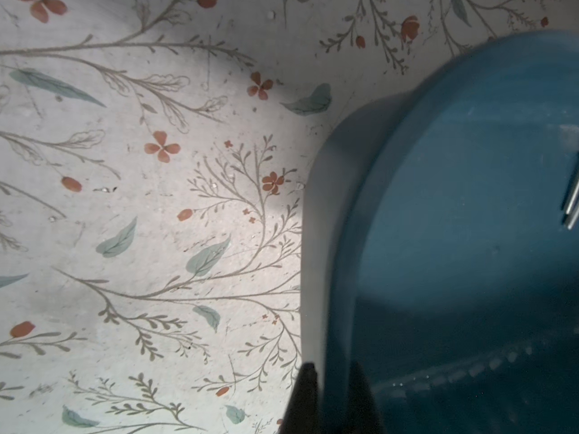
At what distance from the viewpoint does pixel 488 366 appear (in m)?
0.172

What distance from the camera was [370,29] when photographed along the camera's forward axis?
0.152 m

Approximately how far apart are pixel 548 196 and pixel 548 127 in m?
0.037

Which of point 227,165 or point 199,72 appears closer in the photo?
point 199,72

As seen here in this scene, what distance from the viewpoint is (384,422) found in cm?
15.3

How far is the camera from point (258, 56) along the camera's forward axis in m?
0.146

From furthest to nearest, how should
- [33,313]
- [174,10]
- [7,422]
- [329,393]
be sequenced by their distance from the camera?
[7,422] → [33,313] → [174,10] → [329,393]

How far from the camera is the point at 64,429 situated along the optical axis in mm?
220

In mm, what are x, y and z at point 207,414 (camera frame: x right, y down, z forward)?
(-63, 147, 255)

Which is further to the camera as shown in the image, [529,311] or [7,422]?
[7,422]

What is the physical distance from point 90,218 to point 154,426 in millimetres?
166

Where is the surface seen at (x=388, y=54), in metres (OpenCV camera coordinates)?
(0.056, -0.085, 0.160)

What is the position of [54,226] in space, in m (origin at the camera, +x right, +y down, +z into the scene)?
(-0.110, 0.004, 0.160)

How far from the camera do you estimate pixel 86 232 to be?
16.4 centimetres

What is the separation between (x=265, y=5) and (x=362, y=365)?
172mm

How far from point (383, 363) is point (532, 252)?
103mm

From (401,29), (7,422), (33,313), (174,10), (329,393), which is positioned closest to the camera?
(329,393)

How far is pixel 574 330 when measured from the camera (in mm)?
184

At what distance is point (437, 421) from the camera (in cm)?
15.3

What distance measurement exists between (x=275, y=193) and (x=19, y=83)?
0.115 metres

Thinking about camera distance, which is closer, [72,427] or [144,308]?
[144,308]

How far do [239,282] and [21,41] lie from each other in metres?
0.146

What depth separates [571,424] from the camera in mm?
143
